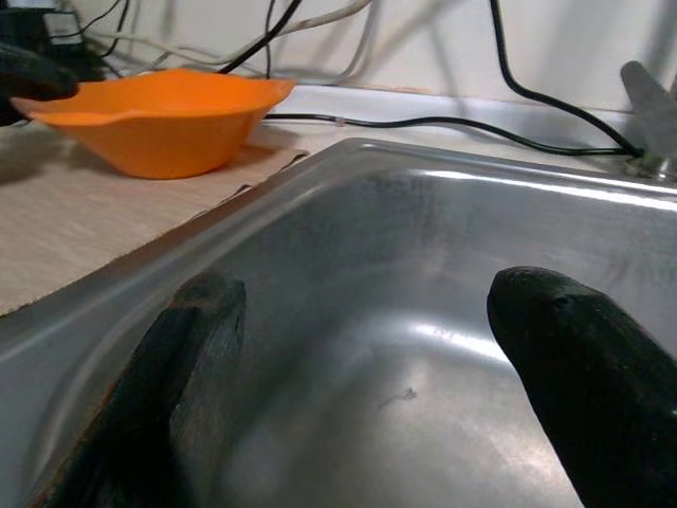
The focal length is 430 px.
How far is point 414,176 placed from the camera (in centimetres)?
36.3

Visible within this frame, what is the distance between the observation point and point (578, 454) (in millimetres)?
72

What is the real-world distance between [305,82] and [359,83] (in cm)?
7.1

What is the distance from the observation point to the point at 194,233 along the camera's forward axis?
9.75 inches

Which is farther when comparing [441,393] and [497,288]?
[441,393]

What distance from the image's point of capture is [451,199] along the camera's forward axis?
365 mm

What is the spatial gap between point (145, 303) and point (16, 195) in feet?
0.583

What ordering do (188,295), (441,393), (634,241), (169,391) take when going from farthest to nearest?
(441,393), (634,241), (188,295), (169,391)

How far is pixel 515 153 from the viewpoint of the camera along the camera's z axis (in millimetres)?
396

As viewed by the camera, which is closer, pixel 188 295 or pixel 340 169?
pixel 188 295

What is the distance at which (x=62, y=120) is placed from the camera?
0.847 ft

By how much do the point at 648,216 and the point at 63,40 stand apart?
71.6 centimetres

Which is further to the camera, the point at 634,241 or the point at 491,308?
the point at 634,241

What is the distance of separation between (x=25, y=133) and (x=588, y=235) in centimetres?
55.2

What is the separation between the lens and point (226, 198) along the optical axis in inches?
11.62

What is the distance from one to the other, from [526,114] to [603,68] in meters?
0.072

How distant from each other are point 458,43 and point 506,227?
19.9cm

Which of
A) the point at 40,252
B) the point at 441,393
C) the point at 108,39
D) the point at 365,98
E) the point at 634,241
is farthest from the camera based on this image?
the point at 108,39

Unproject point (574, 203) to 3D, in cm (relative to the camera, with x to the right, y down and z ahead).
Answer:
(18.5, -3.4, 33.2)

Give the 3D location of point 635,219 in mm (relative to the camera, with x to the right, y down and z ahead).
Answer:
(224, -20, 319)

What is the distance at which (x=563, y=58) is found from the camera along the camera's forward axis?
38.6 centimetres

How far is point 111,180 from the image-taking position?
32.0 cm

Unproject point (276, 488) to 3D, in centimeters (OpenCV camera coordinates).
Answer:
(-4.5, 16.9, 29.1)
